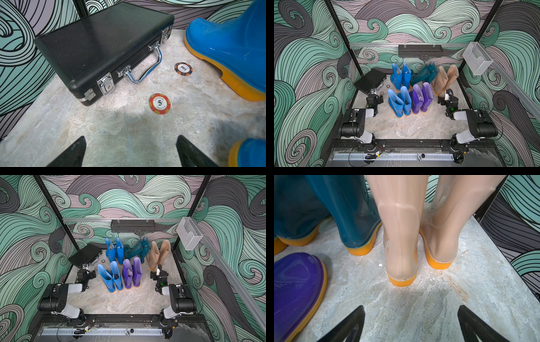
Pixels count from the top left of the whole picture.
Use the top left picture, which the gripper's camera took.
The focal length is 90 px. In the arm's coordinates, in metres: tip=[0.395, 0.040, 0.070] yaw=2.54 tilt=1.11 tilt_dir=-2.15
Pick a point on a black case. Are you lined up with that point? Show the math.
Black case: pixel (100, 47)
Going straight down, the gripper lands at: (133, 145)
Gap right in the image ≈ -0.059 m
Gap up in the image ≈ 0.149 m
Image right, in the arm's axes = (cos(yaw), sin(yaw)) = (cos(2.54), sin(2.54)) = (-0.824, 0.566)
Image up, in the arm's axes = (-sin(yaw), cos(yaw)) = (-0.566, -0.824)
Move = gap right × image right + gap up × image up = -0.059 × (-0.824, 0.566) + 0.149 × (-0.566, -0.824) = (-0.036, -0.156) m
Goal = tip + move = (0.395, 0.040) + (-0.036, -0.156) = (0.359, -0.116) m
Length of the move = √((-0.036)² + (-0.156)²) = 0.160 m
Lined up (within 0.02 m)? 0.160 ≥ 0.02, so no
